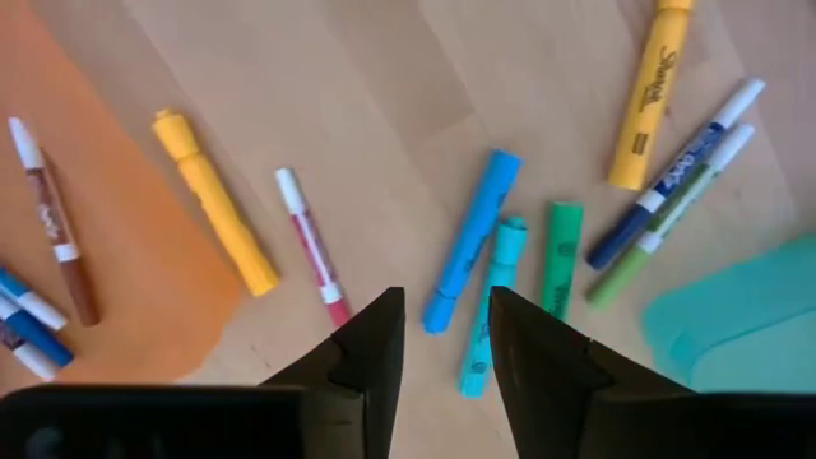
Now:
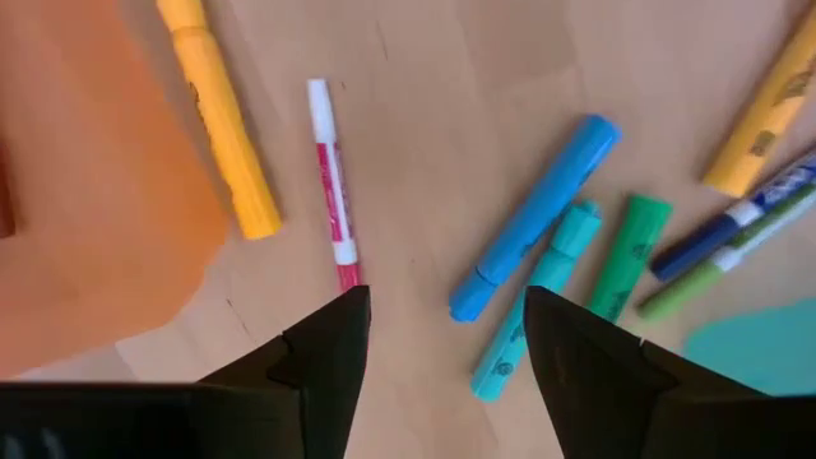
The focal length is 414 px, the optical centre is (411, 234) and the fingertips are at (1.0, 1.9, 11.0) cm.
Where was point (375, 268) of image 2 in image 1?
[356, 301]
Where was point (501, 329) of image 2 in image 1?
[470, 334]
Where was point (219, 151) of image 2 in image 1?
[222, 235]
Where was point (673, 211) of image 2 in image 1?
[585, 211]
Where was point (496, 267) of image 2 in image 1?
[448, 283]
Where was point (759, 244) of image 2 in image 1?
[672, 224]
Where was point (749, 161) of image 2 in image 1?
[635, 159]
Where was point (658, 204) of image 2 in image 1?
[571, 208]
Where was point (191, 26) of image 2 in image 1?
[189, 154]
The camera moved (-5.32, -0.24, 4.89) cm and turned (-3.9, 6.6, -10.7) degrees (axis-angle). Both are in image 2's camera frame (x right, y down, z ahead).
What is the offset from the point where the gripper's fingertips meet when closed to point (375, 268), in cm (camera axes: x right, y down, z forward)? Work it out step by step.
Same point in image 1: (356, 301)
Lens distortion: small
Without the rotation = (356, 301) rotated by (3.9, -6.6, 10.7) degrees = (298, 258)
Parallax in x = 298 - 375 = -77 px
Pixels from centre = 298 - 411 = -113 px
Depth = (focal length · move right - pixels from centre · move ahead) / parallax = (414 · (-5.32) - (-113) · 4.89) / (-77) = (-2202.48 - (-552.57)) / (-77) = -1649.91 / (-77) = 21.4 cm
Right of the camera = (x - centre x) · depth / focal length = (375 - 411) · 21.4 / 414 = -1.9 cm
Down from the camera = (y - centre y) · depth / focal length = (268 - 234) · 21.4 / 414 = 1.8 cm
Offset = (right, down, depth) - fingertips = (-1.9, 1.8, 21.4) - (1.0, 1.9, 11.0) = (-2.9, -0.1, 10.4) cm
Between the fingers? no
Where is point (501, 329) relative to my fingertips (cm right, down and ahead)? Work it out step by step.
Same point in image 1: (470, 334)
Lens distortion: small
Without the rotation = (470, 334) rotated by (3.9, -6.6, 10.7) degrees = (405, 309)
Parallax in x = 405 - 501 = -96 px
Pixels from centre = 405 - 411 = -6 px
Depth = (focal length · move right - pixels from centre · move ahead) / parallax = (414 · (-5.32) - (-6) · 4.89) / (-96) = (-2202.48 - (-29.34)) / (-96) = -2173.14 / (-96) = 22.6 cm
Right of the camera = (x - centre x) · depth / focal length = (501 - 411) · 22.6 / 414 = 4.9 cm
Down from the camera = (y - centre y) · depth / focal length = (329 - 234) · 22.6 / 414 = 5.2 cm
Offset = (right, down, depth) - fingertips = (4.9, 5.2, 22.6) - (1.0, 1.9, 11.0) = (3.9, 3.3, 11.6) cm
Between the fingers? no
